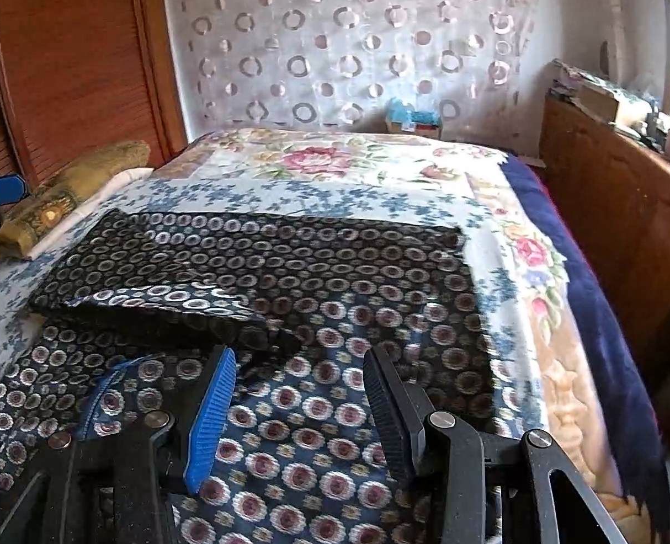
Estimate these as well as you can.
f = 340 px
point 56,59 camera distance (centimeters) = 63
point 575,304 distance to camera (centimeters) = 64
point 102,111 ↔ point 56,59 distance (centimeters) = 28
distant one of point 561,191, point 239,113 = point 239,113
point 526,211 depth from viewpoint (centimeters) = 98
